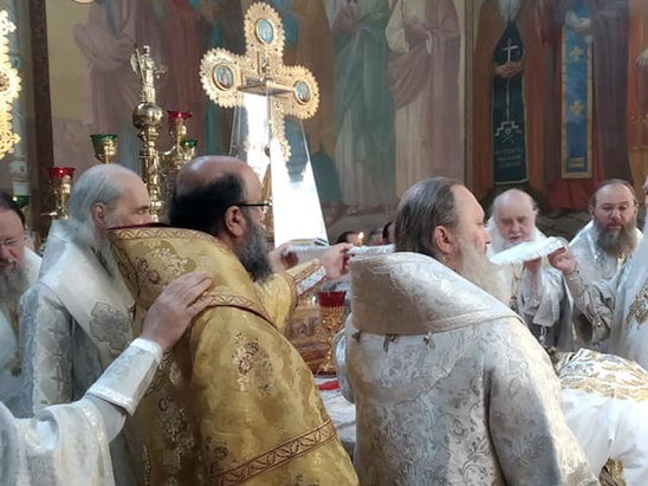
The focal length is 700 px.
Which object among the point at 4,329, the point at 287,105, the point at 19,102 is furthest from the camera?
the point at 19,102

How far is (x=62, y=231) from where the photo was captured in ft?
7.14

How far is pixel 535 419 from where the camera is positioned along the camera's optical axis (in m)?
1.47

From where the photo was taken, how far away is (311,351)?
10.4 feet

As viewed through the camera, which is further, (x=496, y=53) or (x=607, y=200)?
(x=496, y=53)

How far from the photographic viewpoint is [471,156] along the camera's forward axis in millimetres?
10778

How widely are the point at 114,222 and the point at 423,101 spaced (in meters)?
8.66

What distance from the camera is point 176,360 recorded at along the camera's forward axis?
1.53 m

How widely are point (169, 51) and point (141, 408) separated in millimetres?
6153

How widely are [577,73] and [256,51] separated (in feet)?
20.3

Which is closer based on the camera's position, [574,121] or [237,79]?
[237,79]

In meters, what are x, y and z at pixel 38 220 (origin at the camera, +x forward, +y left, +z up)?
(6.10, 2.45, 0.19)

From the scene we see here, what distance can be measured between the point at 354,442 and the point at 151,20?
19.2 feet

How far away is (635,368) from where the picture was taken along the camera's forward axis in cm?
181

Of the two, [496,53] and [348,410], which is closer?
[348,410]

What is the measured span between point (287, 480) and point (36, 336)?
95cm

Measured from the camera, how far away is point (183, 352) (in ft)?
4.92

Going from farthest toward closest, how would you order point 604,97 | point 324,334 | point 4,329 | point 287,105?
point 604,97, point 287,105, point 324,334, point 4,329

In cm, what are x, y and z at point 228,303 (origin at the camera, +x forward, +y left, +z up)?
(145, 20, -12)

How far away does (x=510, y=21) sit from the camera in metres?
10.2

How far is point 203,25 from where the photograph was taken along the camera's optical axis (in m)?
7.56

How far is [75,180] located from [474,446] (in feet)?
17.7

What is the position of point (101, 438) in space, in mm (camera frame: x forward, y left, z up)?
(1375, 433, -379)
